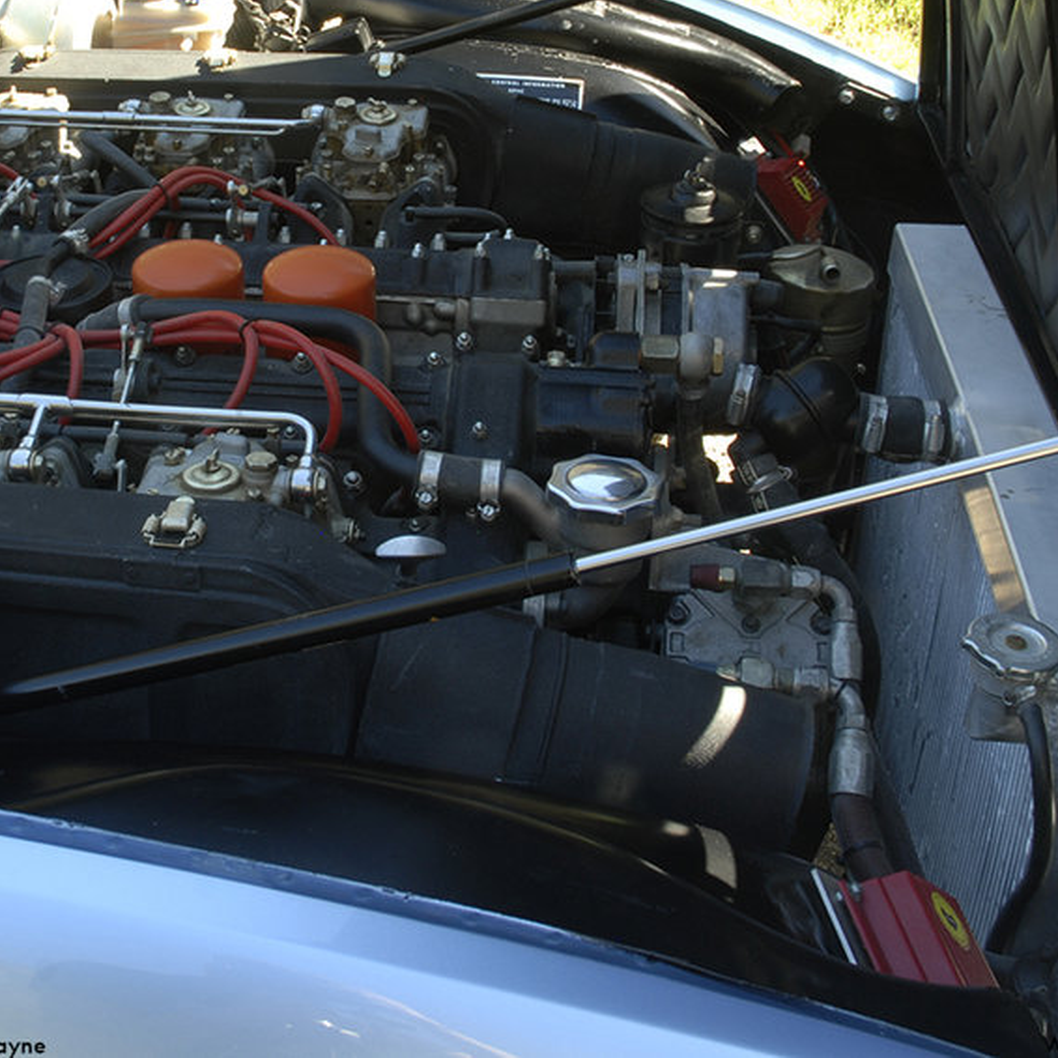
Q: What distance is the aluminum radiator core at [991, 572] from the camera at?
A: around 116.4 cm
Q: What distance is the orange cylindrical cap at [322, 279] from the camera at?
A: around 141.1 cm
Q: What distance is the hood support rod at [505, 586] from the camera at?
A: around 102.5 cm
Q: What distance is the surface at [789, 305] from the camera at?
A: around 150.4 cm
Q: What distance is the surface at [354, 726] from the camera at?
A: around 114.2 cm
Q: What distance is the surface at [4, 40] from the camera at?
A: around 184.3 cm
